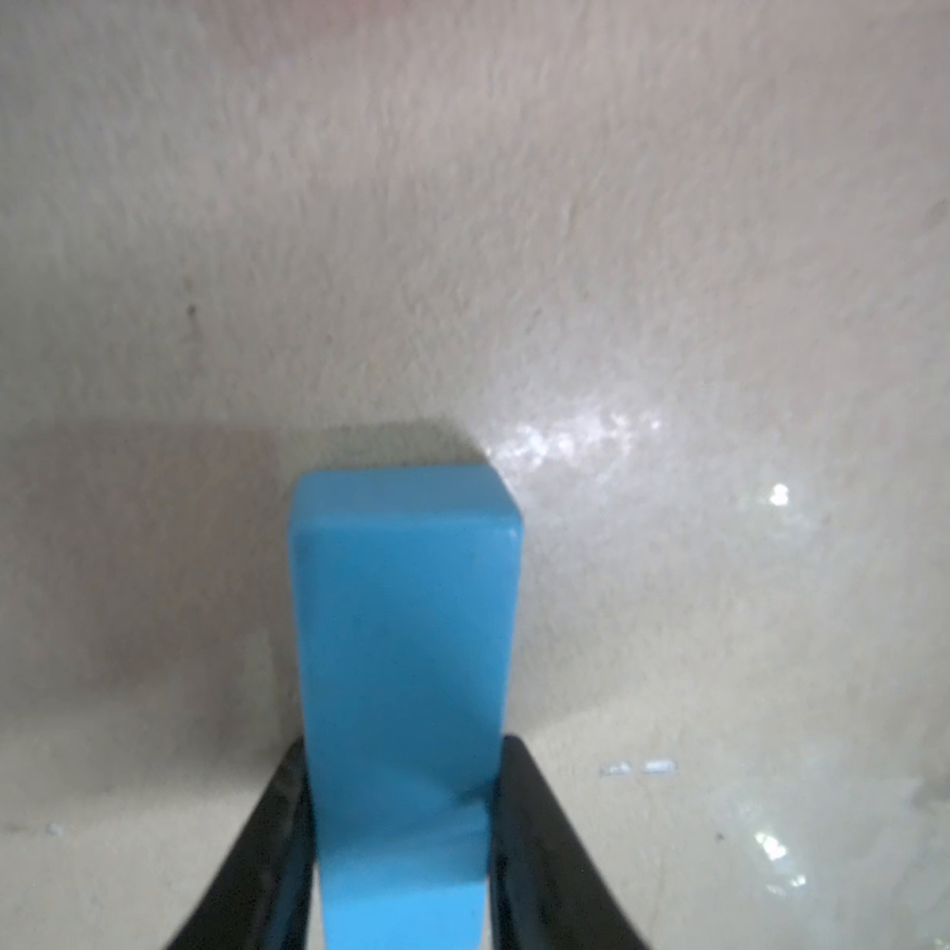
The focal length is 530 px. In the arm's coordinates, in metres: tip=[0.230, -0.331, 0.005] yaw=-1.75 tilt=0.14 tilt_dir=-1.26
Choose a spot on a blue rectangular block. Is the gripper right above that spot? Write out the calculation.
Blue rectangular block: at (400, 539)
Spot straight below the gripper: (418, 764)
Error right in the picture ≈ -0.004 m
Error up in the picture ≈ 0.049 m
Picture right, in the arm's axes = (cos(yaw), sin(yaw)) = (cos(-1.75), sin(-1.75)) = (-0.178, -0.984)
Picture up, in the arm's axes = (-sin(yaw), cos(yaw)) = (0.984, -0.178)
Move = error right · picture right + error up · picture up = -0.004 · (-0.178, -0.984) + 0.049 · (0.984, -0.178) = (0.049, -0.005) m
Goal = tip + move = (0.230, -0.331) + (0.049, -0.005) = (0.279, -0.336) m
Distance to move = √(0.049² + (-0.005)²) = 0.049 m
Lined up (within 0.02 m)? 0.049 ≥ 0.02, so no
